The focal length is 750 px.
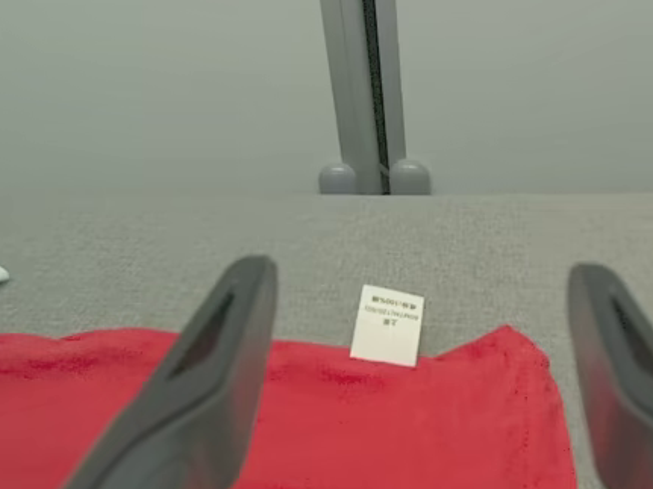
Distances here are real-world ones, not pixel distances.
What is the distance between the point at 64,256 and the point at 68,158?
1.379 ft

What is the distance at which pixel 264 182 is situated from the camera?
0.759 meters

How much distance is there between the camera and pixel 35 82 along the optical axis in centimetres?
75.5

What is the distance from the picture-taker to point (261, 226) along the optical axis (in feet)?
1.345

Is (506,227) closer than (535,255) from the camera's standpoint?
No

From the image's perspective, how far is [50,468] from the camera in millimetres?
265

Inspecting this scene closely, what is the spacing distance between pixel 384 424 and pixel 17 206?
0.317 metres

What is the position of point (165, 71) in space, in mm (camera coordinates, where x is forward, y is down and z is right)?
(715, -162, -148)

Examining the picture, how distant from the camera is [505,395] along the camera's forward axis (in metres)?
0.255

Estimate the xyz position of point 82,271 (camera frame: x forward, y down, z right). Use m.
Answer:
(0.386, 0.013, -0.120)

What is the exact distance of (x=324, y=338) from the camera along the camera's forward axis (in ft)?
1.016

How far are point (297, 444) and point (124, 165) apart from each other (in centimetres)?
58.0

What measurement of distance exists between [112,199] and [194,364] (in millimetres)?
401

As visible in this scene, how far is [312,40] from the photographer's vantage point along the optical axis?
66.5cm

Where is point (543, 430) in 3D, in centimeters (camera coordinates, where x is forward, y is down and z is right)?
(24.3, 6.3, 7.3)

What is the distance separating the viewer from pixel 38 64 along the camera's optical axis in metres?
0.742

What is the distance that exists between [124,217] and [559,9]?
39.5cm

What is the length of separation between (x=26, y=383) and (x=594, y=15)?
514 millimetres

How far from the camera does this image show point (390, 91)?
68.3 cm
